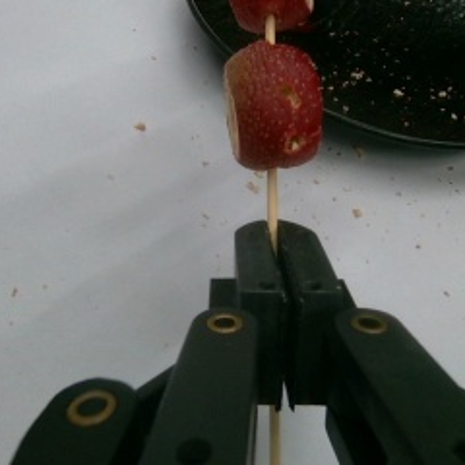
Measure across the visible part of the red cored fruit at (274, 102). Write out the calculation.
Real size ~ 2.5 cm
Edge pixels: (270, 44), (279, 168)
Size in pixels = sqrt((279 - 270)**2 + (168 - 44)**2) = 124 px
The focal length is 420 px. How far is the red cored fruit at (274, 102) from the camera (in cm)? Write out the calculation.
Distance = focal length * real size / size in pixels = 420 * 2.5 / 124 = 8.5 cm
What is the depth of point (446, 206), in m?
0.182
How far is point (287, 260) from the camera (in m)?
0.088
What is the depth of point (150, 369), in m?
0.126
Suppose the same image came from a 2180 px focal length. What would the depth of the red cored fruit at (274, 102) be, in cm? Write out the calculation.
Distance = focal length * real size / size in pixels = 2180 * 2.5 / 124 = 44.0 cm
